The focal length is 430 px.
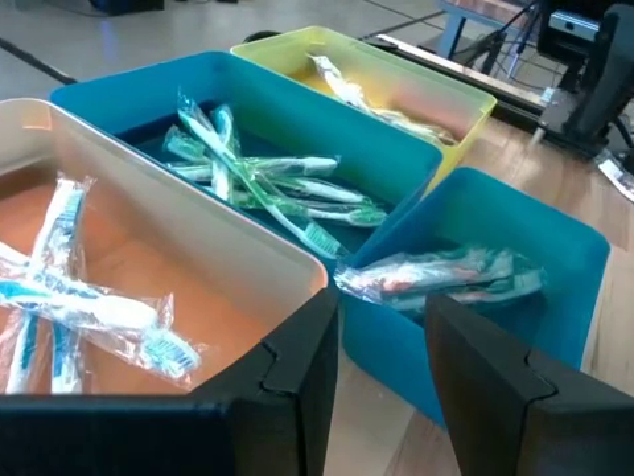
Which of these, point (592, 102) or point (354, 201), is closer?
point (592, 102)

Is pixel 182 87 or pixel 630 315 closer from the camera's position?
pixel 630 315

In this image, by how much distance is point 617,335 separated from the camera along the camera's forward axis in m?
0.319

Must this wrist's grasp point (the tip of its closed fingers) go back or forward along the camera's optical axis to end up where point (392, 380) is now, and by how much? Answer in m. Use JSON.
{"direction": "forward", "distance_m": 0.138}

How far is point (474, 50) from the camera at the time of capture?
2073mm

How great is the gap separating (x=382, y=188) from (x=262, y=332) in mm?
184

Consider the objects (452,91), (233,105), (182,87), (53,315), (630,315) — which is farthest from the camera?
(452,91)

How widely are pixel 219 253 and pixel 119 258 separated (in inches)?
3.06

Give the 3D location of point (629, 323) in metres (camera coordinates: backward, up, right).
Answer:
(-0.332, -0.070, 0.255)

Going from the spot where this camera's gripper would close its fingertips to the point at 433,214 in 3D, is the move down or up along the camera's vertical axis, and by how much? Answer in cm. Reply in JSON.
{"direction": "up", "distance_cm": 3.8}

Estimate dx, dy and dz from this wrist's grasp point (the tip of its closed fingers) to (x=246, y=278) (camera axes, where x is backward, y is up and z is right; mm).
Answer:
(-156, -5, -59)

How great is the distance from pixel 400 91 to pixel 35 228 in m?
0.423

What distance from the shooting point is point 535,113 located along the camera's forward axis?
0.617m

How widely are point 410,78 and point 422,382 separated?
0.414m

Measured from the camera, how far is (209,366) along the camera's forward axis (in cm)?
24.7

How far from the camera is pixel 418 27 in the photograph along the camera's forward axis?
3625 millimetres

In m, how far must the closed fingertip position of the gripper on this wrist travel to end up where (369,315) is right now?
0.121

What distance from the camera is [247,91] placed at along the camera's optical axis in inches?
17.02

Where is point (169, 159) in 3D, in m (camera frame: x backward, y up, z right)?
(-0.375, 0.068, -0.126)

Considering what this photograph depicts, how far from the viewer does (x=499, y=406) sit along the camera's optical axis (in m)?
0.064

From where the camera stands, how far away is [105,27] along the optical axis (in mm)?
2834

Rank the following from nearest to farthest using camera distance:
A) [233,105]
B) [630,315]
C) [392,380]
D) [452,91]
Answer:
[392,380], [630,315], [233,105], [452,91]

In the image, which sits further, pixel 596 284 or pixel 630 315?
pixel 630 315

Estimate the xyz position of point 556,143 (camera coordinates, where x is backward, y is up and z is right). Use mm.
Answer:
(-571, 131, 332)

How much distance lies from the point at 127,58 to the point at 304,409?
2.894 m

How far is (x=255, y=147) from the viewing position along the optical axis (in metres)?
0.429

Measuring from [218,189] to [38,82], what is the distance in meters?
2.376
